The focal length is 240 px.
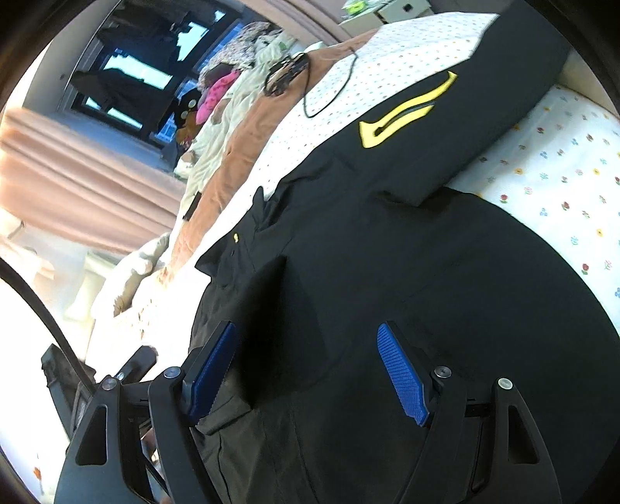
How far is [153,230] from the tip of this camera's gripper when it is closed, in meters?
1.645

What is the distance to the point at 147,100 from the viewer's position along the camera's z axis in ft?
3.867

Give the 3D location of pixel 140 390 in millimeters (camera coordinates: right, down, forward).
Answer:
(-60, 47, 64)

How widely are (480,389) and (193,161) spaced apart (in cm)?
154.1

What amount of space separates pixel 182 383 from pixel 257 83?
104.7 cm

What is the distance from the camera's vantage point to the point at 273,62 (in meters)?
0.784

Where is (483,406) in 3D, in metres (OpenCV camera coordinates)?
(0.060, 0.050, 0.055)

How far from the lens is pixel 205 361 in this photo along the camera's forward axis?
0.081 meters

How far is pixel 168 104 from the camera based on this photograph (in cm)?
128.3

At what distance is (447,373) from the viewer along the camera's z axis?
0.231 feet

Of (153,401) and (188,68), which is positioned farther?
(188,68)

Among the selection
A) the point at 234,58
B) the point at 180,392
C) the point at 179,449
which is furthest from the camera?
the point at 234,58

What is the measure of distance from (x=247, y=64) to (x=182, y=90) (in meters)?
0.912

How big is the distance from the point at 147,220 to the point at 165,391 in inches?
64.79

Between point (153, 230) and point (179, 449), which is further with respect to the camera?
point (153, 230)

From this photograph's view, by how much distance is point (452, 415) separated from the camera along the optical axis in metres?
0.050

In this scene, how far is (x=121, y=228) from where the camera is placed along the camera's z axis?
4.233 ft

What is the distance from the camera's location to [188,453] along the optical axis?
40 millimetres

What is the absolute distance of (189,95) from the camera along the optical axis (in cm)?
140.7

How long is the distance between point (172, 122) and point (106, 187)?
862mm

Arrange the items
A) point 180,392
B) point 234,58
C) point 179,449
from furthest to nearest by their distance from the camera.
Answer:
1. point 234,58
2. point 180,392
3. point 179,449

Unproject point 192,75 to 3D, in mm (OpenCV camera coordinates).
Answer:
(-979, -1583, 1457)

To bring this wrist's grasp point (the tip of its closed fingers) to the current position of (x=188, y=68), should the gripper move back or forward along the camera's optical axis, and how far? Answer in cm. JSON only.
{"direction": "forward", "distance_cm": 126.3}

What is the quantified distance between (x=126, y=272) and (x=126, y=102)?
1.254m

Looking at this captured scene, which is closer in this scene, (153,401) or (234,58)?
(153,401)

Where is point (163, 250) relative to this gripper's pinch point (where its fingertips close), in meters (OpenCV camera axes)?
(-0.735, -0.089, 0.964)
